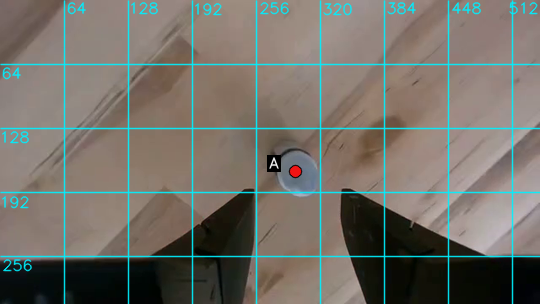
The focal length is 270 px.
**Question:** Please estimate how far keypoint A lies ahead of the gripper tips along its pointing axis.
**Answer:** 1.1 centimetres

